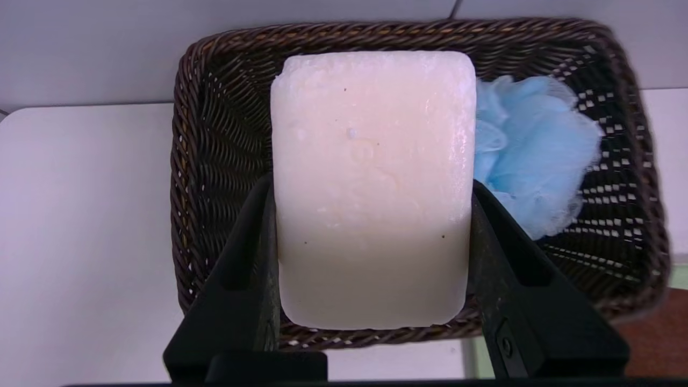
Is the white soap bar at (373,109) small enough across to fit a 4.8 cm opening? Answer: No
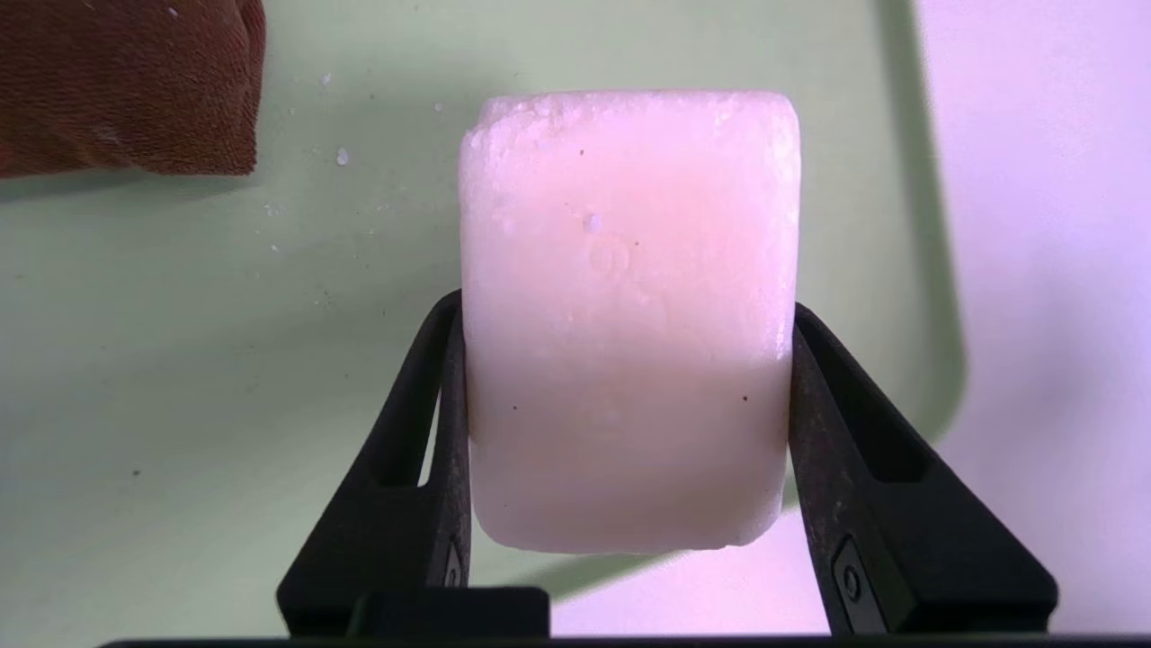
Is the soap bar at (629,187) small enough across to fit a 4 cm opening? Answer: No
